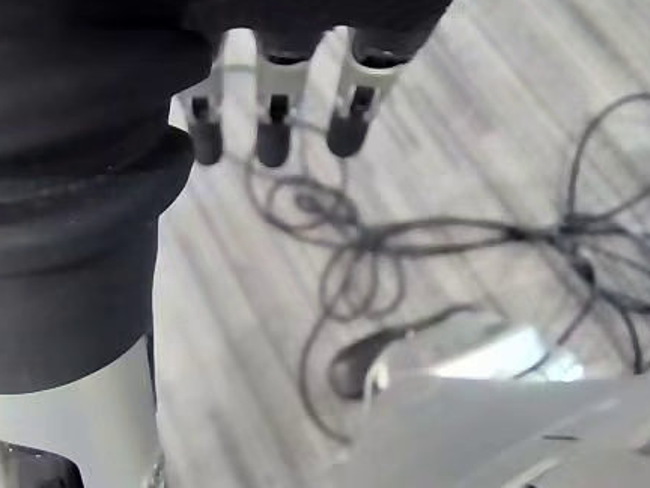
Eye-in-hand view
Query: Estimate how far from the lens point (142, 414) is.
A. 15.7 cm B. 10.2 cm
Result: B
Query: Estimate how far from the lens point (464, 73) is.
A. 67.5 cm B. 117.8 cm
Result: A
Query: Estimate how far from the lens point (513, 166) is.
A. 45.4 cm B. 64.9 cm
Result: B
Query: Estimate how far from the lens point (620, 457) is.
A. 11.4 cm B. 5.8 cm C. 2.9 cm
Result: A
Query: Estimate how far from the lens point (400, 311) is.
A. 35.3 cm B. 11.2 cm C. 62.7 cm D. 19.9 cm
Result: C
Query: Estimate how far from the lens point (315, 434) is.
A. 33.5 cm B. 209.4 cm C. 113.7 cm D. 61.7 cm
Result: D
